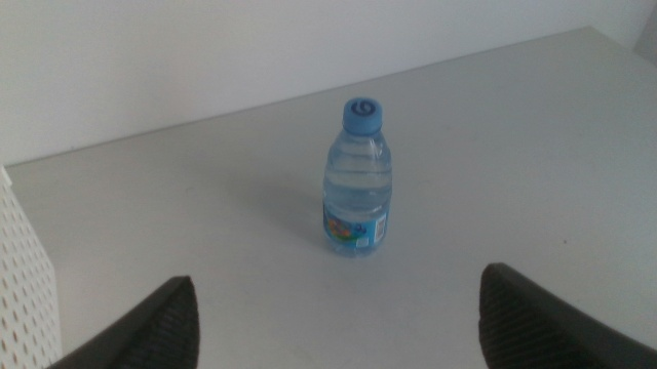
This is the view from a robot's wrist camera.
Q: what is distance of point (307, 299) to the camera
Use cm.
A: 42.6 centimetres.
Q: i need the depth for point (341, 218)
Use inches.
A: 16.3 inches.
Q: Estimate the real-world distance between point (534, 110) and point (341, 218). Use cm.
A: 36.8 centimetres.
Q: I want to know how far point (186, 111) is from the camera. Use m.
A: 0.595 metres.
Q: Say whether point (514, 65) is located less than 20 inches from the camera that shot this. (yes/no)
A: No.
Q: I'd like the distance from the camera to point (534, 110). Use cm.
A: 63.2 centimetres.
